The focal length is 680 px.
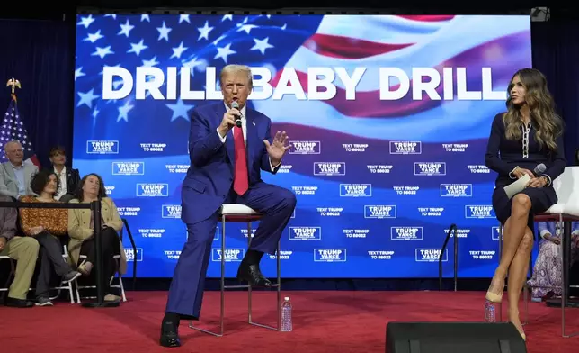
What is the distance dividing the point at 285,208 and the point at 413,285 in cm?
414

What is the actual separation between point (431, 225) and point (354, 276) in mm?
992

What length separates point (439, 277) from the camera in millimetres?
7301

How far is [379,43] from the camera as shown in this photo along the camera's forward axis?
7562mm

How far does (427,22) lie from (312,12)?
1331mm

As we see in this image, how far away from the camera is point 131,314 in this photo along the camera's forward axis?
15.9ft

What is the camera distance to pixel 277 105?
741 cm

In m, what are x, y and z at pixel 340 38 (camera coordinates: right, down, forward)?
(0.57, -1.54, 7.56)

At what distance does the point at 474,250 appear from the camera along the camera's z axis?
7.32 metres

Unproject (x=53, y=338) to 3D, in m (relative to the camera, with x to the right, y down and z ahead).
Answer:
(-1.26, 0.86, 3.62)

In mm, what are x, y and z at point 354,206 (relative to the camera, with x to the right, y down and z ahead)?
(707, 327, 7340)

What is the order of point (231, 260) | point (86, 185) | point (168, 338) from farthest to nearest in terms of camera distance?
point (231, 260)
point (86, 185)
point (168, 338)

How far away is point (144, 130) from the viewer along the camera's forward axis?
7.43 meters

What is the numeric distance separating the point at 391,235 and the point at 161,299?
2583 millimetres

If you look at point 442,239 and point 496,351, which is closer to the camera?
point 496,351

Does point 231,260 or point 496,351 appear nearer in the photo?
point 496,351

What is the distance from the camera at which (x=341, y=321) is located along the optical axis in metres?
4.25

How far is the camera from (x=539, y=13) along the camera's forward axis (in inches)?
318

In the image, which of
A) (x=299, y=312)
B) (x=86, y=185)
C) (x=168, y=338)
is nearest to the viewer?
(x=168, y=338)

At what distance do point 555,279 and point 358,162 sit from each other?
236cm

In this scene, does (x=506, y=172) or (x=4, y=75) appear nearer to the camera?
(x=506, y=172)

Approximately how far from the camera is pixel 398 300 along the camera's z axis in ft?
19.7

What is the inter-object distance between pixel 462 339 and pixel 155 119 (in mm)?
6029
